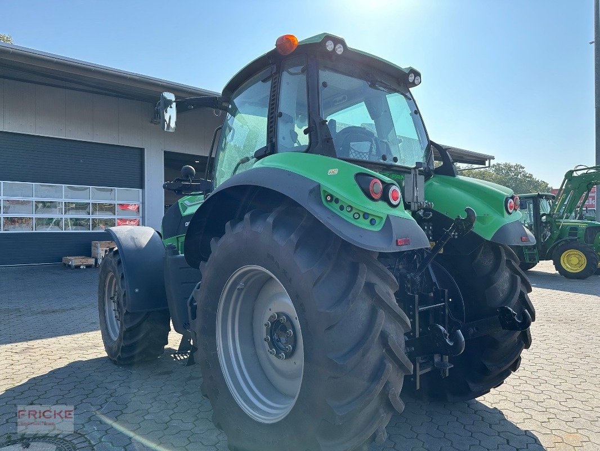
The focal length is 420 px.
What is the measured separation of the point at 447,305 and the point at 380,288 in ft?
2.73

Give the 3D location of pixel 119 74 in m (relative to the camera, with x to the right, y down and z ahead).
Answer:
(-4.84, -4.04, 11.32)

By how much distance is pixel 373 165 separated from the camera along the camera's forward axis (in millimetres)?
2812

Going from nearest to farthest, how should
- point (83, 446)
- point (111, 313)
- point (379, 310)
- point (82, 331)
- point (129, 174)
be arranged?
1. point (379, 310)
2. point (83, 446)
3. point (111, 313)
4. point (82, 331)
5. point (129, 174)

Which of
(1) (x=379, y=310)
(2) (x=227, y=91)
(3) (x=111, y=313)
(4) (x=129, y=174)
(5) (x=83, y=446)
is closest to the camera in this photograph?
(1) (x=379, y=310)

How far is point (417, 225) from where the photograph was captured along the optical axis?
2094 millimetres

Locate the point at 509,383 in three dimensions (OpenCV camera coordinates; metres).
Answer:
(1.80, 1.36, 3.64)

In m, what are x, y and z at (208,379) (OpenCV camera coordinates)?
(-0.56, 0.93, 2.57)

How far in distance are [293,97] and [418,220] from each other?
1188 millimetres

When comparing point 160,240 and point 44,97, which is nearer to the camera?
point 160,240

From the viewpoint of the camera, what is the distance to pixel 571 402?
3234 millimetres

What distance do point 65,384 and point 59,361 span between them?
0.75 meters

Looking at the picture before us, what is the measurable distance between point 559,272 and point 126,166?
13.6 meters

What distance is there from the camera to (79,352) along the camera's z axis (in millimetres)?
4543

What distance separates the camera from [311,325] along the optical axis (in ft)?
6.30

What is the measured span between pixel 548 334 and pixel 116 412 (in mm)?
5044

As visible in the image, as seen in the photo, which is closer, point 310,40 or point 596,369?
point 310,40

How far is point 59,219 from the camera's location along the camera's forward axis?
13320 millimetres

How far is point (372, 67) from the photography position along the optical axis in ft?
10.2

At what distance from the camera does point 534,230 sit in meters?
11.8

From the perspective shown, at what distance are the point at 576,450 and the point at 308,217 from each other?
2117 millimetres

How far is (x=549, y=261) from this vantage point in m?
16.1

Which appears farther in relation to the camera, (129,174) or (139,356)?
(129,174)
